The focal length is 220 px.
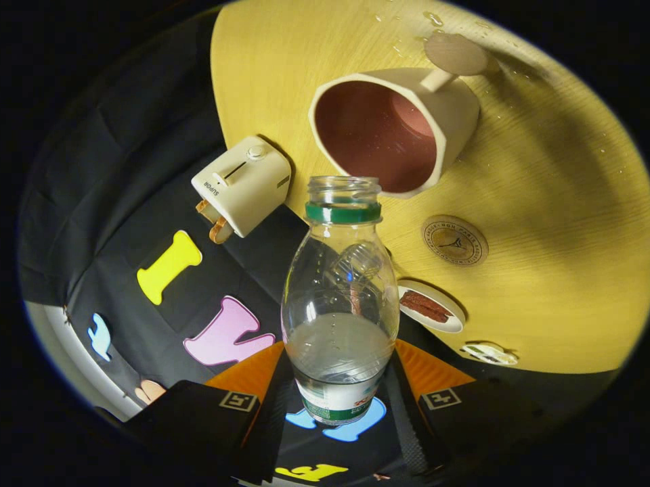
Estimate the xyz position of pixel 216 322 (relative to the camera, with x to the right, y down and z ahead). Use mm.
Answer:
(-353, 284, 606)

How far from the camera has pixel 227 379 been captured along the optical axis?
3.22 inches

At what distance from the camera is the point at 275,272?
655mm

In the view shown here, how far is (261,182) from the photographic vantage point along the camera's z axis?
36.1cm

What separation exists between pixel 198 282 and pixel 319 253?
0.72 metres

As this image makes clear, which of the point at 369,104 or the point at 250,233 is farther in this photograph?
the point at 250,233

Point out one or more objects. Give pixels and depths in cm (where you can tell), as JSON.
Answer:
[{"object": "clear plastic bottle", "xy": [340, 297]}, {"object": "yellow wooden table", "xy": [546, 223]}, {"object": "round wooden disc", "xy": [455, 53]}, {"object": "cup", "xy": [398, 124], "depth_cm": 15.5}, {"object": "round wooden coaster", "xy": [455, 239], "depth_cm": 25.1}, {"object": "small cream toaster", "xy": [241, 187], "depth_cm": 34.6}]

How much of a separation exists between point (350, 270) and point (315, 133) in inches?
3.92

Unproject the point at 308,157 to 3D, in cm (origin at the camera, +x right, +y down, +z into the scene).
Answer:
(-2.9, -16.3, 34.1)

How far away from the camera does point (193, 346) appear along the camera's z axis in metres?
0.58

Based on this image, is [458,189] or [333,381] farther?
[458,189]

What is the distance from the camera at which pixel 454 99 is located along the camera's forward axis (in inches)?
2.90

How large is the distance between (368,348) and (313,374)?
34 millimetres

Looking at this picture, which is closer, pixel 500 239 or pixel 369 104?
pixel 369 104

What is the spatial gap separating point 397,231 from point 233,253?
53.5cm

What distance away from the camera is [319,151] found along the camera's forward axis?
0.31m

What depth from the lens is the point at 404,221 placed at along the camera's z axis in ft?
1.00

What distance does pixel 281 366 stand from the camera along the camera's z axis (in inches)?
4.03
